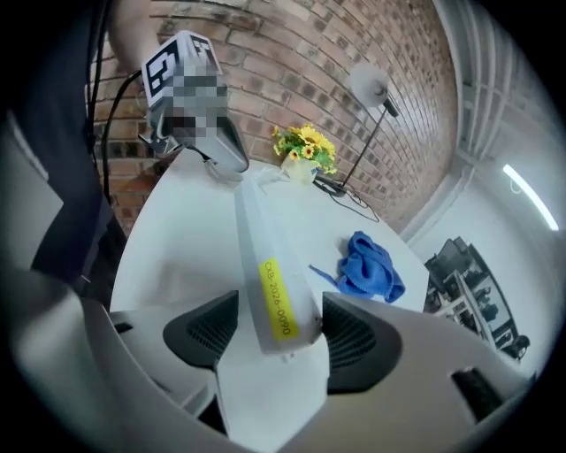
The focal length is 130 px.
what depth is the surface at (x=177, y=279) at
Use a full sentence.
In this image, the depth of the surface at (x=177, y=279) is roughly 9.7 centimeters.

What distance separates the surface at (x=215, y=221) from the camera? Use a full sentence.
The range from the camera to the surface at (x=215, y=221) is 16.6 centimeters.

Distance of the surface at (x=380, y=141) from the lens? Use a full sentence.
The distance between the lens and the surface at (x=380, y=141) is 55.7 centimeters.

distance camera the surface at (x=327, y=174)
Use a full sentence.
From the viewpoint of this photo, the surface at (x=327, y=174) is 60.8 centimeters away.

Is the surface at (x=292, y=149) more in the foreground than the surface at (x=209, y=264)? Return a boolean.
false

The surface at (x=327, y=174) and the surface at (x=177, y=279): distance? Reply in plain English.
Straight-line distance, the surface at (x=327, y=174) to the surface at (x=177, y=279): 67.0 centimeters.

Please verify whether the lens is less than 10 centimeters from the surface at (x=215, y=320). Return a boolean.
true

